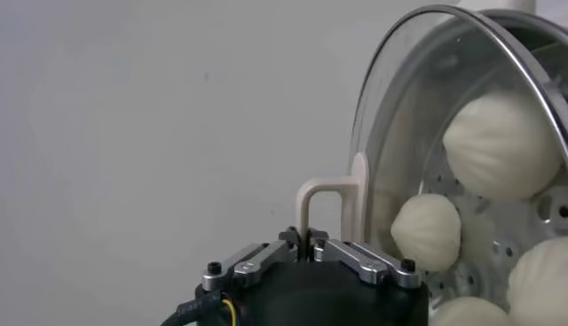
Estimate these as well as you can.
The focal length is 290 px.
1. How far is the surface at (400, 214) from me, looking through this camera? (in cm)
30.1
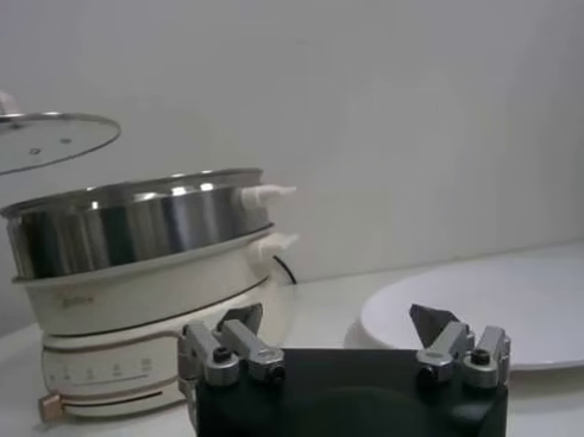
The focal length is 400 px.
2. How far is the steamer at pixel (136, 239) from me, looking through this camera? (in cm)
36.8
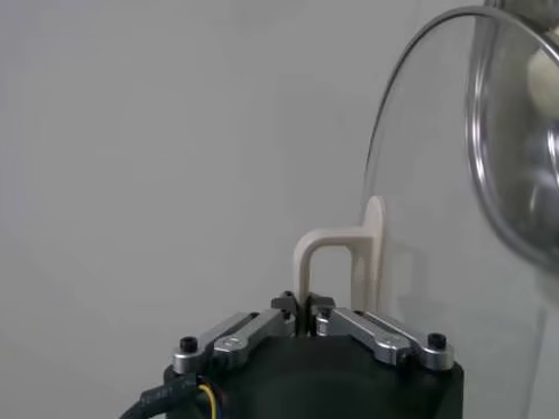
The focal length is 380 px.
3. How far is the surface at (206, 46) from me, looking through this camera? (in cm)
50.7
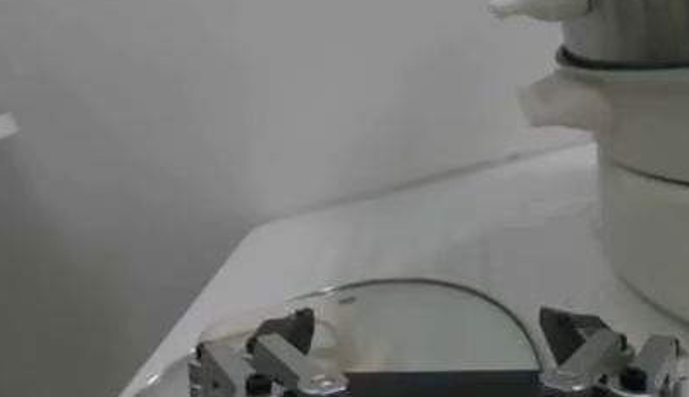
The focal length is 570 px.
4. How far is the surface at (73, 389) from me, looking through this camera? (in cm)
87.1
